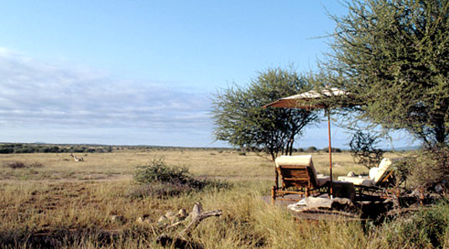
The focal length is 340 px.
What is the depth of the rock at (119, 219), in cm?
730.9
